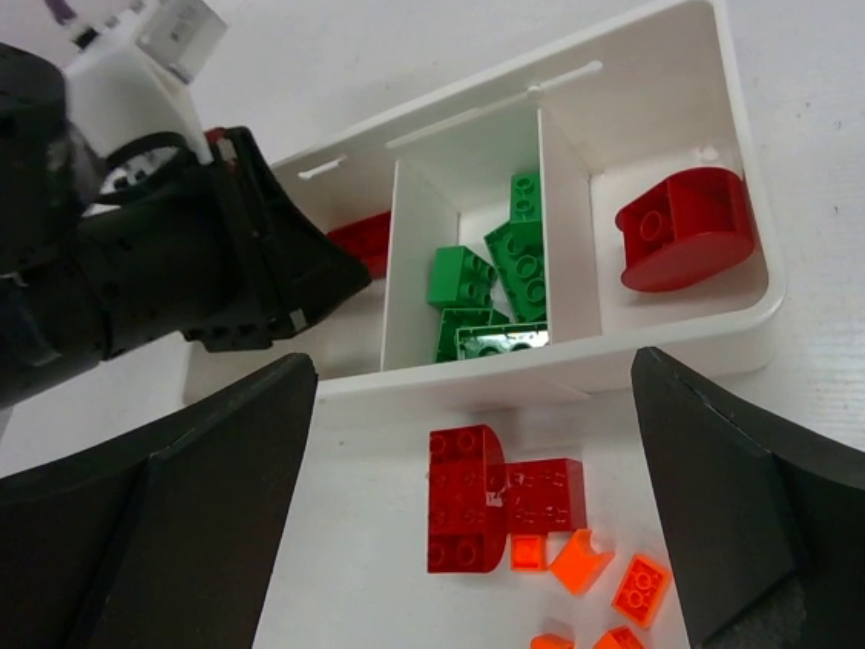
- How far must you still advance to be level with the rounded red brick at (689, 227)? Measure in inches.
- Approx. 3.7 in.
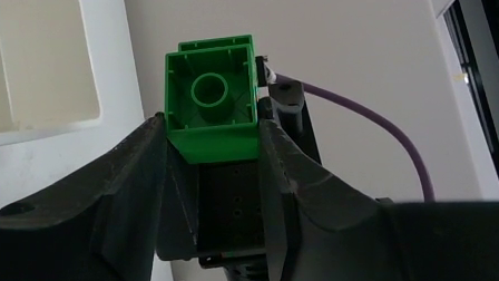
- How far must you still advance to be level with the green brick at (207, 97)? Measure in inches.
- Approx. 0.7 in.
